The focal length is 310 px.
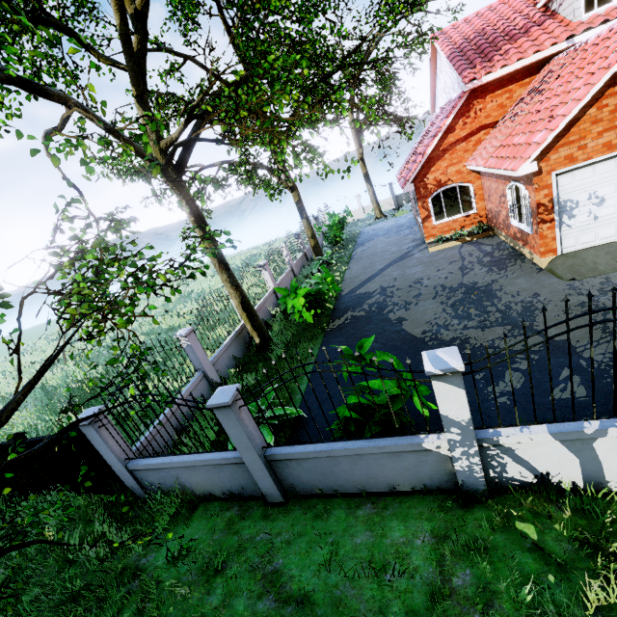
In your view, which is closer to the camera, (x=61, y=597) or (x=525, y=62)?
(x=61, y=597)

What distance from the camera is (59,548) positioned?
20.7 ft

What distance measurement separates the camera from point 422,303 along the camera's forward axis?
10.8 metres

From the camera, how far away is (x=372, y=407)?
5.26 metres

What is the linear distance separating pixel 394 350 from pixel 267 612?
6.33 m

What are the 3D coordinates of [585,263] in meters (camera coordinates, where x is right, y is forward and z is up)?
(8.11, 9.02, 1.31)

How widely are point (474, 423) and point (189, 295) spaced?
24.8 m

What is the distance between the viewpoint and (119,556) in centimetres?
564

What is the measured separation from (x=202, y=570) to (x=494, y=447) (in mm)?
4771

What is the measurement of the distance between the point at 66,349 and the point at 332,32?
26.5 m

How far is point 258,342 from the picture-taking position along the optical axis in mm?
11312

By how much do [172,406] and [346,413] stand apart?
2813mm

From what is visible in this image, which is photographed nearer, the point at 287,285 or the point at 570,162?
the point at 570,162

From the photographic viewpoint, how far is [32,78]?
295 inches

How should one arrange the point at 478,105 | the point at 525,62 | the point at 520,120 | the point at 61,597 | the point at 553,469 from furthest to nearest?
the point at 478,105, the point at 525,62, the point at 520,120, the point at 61,597, the point at 553,469

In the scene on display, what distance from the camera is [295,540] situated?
15.7 ft

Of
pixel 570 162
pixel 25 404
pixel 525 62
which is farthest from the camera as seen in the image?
pixel 25 404

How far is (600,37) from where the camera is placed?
8.98 metres

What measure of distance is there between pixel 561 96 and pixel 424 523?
1160 cm

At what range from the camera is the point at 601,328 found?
6.80 m

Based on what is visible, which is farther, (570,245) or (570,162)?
(570,245)

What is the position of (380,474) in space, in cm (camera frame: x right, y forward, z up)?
(114, 488, -263)

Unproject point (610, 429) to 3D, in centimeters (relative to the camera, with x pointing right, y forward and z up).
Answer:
(358, 366, -143)
